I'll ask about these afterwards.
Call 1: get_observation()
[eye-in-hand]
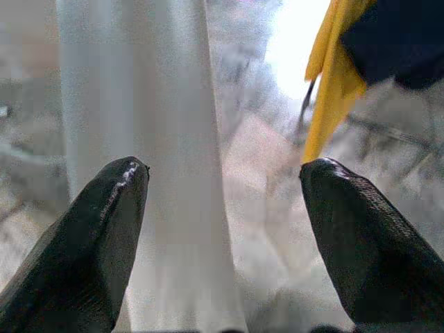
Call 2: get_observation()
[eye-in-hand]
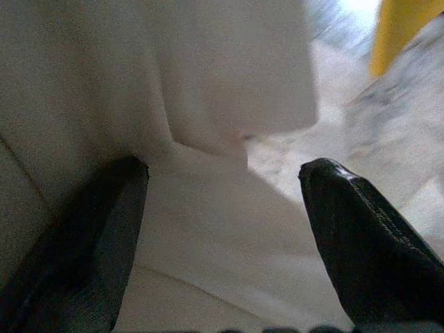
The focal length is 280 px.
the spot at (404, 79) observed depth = 86.1 cm.
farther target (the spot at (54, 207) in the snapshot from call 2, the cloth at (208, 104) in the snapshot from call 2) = The cloth at (208, 104) in the snapshot from call 2.
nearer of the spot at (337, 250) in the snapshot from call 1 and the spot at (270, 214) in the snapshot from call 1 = The spot at (337, 250) in the snapshot from call 1.
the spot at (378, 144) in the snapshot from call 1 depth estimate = 109.3 cm.
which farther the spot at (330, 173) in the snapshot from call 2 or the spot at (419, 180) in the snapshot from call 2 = The spot at (419, 180) in the snapshot from call 2.
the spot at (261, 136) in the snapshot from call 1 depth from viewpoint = 111.1 cm.
